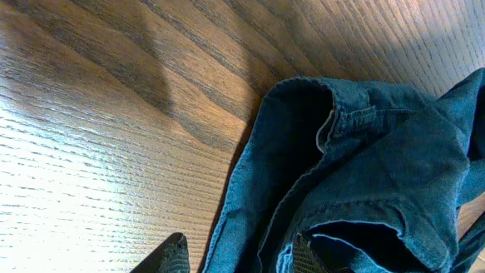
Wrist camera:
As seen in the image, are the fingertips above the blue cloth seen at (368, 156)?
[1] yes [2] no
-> 2
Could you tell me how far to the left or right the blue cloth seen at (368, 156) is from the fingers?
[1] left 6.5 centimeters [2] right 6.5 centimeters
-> 2
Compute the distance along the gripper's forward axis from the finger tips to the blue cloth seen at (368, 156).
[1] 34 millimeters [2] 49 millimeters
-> 2
